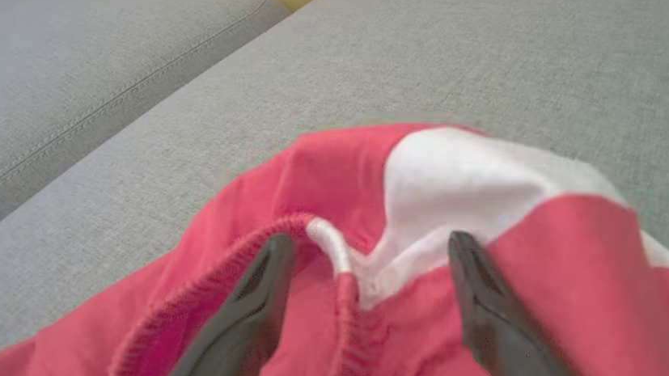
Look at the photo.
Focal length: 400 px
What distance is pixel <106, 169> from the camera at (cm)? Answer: 24.2 cm
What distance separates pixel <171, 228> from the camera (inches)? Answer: 7.1 in
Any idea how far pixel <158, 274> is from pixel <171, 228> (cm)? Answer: 4.5 cm
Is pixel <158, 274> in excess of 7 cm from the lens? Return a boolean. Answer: True
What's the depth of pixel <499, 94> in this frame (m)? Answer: 0.202 m
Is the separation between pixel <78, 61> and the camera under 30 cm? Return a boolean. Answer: False
